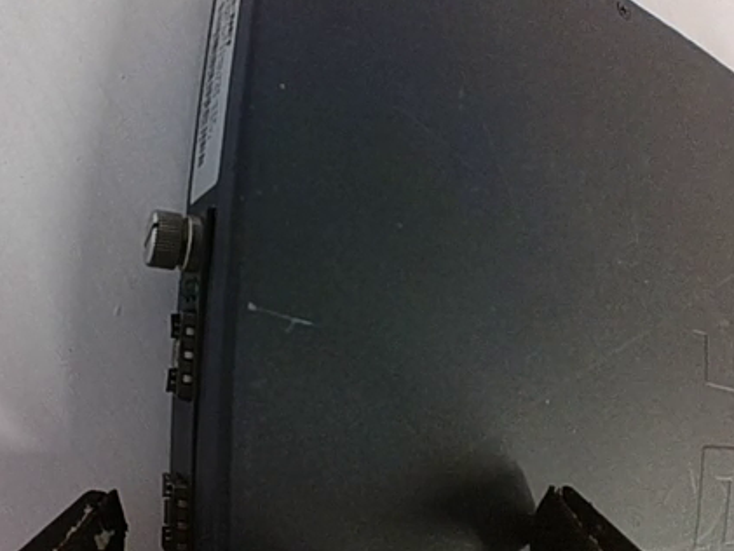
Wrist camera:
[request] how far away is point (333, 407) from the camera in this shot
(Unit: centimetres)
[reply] 8.6 centimetres or so.
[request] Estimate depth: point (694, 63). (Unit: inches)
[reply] Somewhere near 6.2 inches.
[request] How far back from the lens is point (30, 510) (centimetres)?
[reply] Depth: 9.9 centimetres.
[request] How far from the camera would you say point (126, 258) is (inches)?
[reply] Roughly 4.5 inches.
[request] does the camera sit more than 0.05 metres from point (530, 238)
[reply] yes
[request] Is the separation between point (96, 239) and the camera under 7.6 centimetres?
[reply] no
